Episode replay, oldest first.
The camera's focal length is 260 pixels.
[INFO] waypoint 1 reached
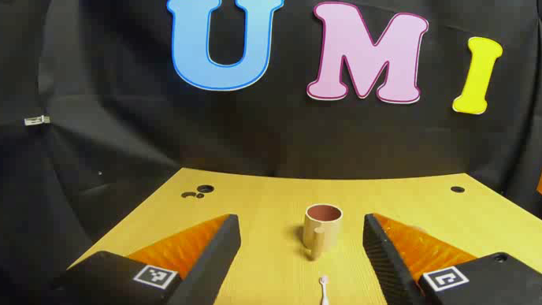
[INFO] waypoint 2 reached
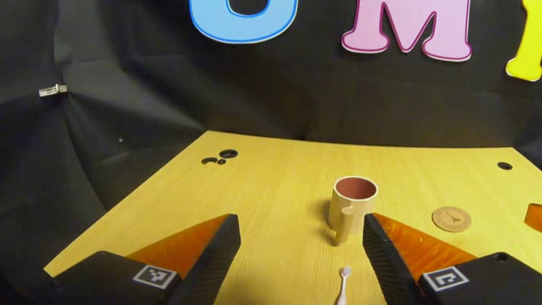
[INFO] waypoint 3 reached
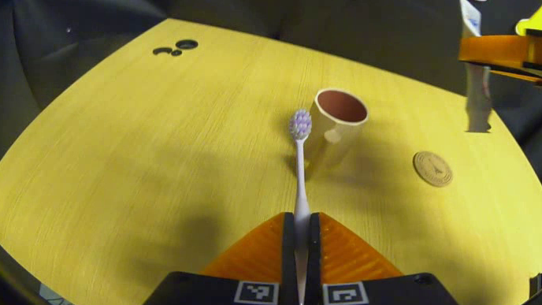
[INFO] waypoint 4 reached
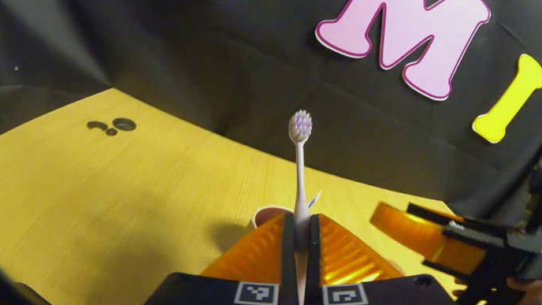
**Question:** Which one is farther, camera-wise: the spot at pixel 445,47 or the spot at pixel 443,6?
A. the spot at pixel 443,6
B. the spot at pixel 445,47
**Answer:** B

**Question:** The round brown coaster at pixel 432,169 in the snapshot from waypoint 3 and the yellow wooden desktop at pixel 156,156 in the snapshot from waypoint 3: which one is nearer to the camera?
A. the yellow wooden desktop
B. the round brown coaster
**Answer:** A

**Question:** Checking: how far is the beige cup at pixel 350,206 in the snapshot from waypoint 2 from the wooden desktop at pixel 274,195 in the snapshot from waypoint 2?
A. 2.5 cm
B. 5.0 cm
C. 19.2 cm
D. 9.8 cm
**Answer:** C

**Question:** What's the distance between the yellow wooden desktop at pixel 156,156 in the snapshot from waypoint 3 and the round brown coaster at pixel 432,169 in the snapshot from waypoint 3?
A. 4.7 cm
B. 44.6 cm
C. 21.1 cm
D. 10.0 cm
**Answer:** B

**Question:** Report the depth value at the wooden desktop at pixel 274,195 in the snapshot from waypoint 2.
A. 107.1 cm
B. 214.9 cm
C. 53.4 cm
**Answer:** C

